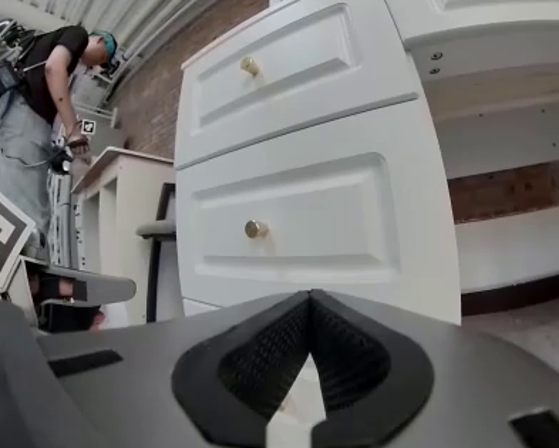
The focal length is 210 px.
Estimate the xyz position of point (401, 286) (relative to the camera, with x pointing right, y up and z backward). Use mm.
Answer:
(109, -61, -177)

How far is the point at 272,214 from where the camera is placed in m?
0.251

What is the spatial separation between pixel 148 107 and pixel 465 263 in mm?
2706

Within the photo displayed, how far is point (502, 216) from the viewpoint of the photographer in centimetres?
51.2

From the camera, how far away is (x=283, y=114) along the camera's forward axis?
234mm

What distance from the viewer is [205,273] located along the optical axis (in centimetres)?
32.1

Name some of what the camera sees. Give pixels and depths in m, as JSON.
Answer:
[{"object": "drawer fronts", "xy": [309, 206], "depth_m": 0.225}]

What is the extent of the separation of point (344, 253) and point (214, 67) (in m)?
0.363

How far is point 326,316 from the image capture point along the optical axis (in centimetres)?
9.5

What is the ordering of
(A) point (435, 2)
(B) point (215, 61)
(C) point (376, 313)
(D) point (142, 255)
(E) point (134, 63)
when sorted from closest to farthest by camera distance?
1. (C) point (376, 313)
2. (A) point (435, 2)
3. (B) point (215, 61)
4. (D) point (142, 255)
5. (E) point (134, 63)

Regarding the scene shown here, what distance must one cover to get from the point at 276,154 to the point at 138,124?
2470 mm

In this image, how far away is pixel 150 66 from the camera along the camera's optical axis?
1.973m

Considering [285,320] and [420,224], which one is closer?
[285,320]

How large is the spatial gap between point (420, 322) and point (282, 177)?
0.203 m

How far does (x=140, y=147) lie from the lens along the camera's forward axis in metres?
1.904

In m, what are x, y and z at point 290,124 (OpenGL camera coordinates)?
(0.011, 0.114, -0.229)

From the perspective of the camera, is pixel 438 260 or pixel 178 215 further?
pixel 178 215

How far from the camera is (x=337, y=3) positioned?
0.185 m
